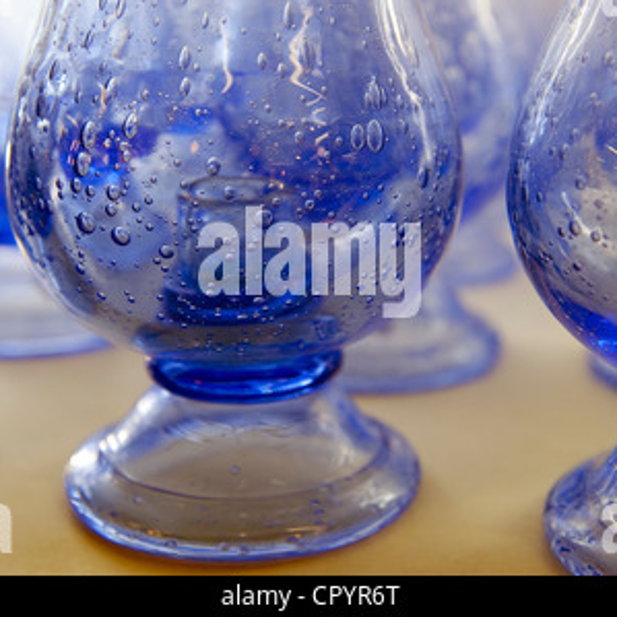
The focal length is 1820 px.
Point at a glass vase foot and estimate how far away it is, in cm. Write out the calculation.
Pixel: (240, 477)
Opposite edges: (67, 485), (417, 473)
Apparent size = sqrt((417 - 67)^2 + (485 - 473)^2) = 350 px
Physical size: about 7.0 cm
Depth = focal length * physical size / apparent size = 1820 * 7.0 / 350 = 36.4 cm
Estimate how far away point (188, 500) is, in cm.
35.4
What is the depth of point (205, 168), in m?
0.330
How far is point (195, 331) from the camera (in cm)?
34.1
